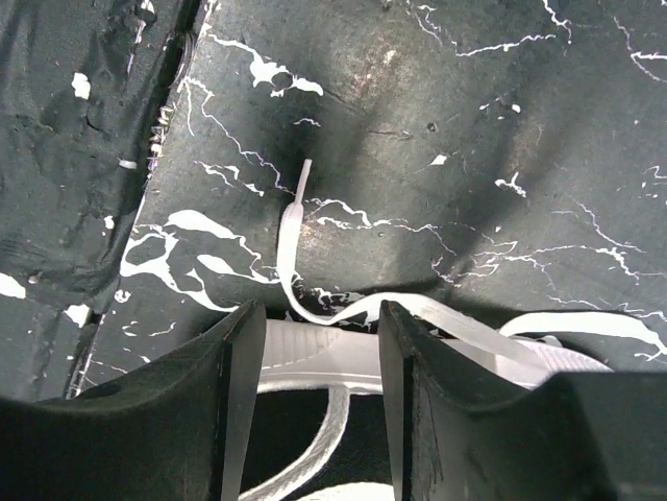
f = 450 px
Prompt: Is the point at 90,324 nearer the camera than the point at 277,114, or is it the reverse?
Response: the point at 277,114

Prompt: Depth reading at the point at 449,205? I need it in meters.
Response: approximately 0.187 m

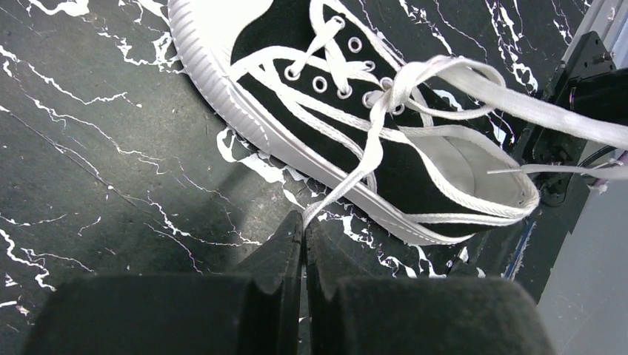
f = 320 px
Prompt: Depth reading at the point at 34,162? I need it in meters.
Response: approximately 0.157 m

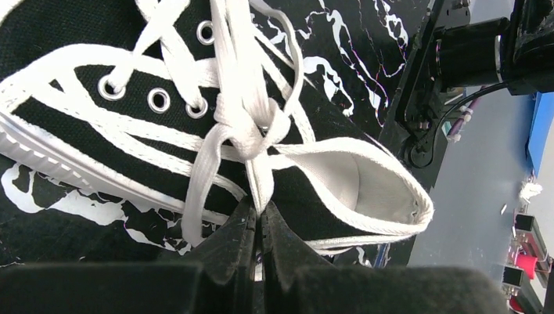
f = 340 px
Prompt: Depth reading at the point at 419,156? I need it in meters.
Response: approximately 0.353 m

